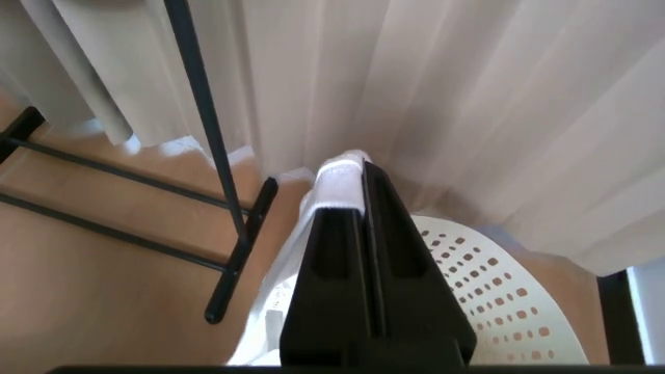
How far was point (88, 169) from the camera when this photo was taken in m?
0.96

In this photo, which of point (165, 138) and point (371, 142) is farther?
point (165, 138)

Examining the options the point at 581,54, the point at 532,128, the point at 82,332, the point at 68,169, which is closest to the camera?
the point at 581,54

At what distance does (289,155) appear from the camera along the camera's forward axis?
0.91 meters

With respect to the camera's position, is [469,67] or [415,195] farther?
[415,195]

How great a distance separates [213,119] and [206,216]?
497mm

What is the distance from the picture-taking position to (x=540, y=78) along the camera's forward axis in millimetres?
520

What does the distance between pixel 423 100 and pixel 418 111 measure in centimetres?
3.0

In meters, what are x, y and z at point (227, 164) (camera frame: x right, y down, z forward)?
(-0.177, -0.043, 0.576)

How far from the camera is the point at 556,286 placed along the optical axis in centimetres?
91.9

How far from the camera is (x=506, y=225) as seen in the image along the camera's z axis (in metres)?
0.89

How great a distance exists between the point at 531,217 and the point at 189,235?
0.86 m

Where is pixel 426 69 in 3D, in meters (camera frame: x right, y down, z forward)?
(0.166, -0.211, 0.587)

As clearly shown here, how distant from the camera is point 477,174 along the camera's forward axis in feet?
2.47

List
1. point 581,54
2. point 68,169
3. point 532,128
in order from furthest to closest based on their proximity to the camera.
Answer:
point 68,169
point 532,128
point 581,54

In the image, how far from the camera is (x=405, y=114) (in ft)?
2.25

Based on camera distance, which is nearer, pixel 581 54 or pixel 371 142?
pixel 581 54

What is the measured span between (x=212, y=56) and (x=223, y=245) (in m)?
0.46

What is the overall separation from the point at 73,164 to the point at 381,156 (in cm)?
87.7

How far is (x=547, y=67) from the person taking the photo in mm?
500

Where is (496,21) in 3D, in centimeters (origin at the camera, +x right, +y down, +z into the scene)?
(22.4, -23.0, 45.5)

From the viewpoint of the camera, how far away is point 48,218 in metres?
0.87

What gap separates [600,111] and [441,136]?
0.817 ft
